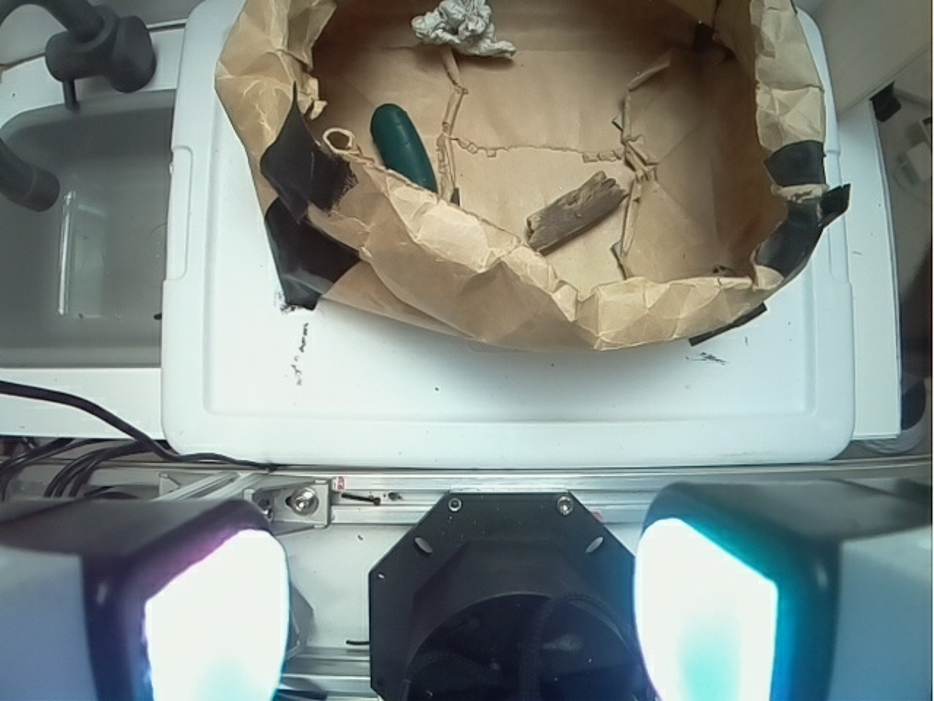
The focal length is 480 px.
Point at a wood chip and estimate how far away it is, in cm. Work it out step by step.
Pixel: (581, 208)
Edges: (563, 196), (584, 229)
Apparent span = sqrt((584 - 563)^2 + (229 - 196)^2) = 39 px
True span: about 2.3 cm
Depth = focal length * true span / apparent span = 480 * 2.3 / 39 = 28.3 cm
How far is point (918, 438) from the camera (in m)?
0.28
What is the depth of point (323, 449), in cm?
27.9
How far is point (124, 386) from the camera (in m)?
0.30
